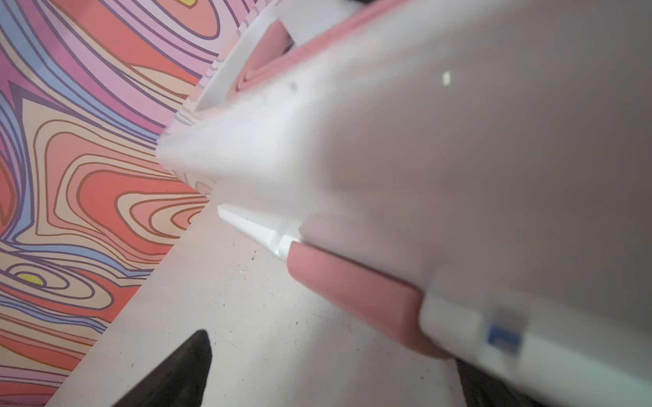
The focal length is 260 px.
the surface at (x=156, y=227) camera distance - 476 millimetres
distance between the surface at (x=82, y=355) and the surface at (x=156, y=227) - 290 millimetres
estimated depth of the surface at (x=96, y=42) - 355 millimetres
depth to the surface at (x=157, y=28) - 370 millimetres
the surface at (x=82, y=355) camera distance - 520 millimetres
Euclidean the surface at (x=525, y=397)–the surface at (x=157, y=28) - 503 millimetres
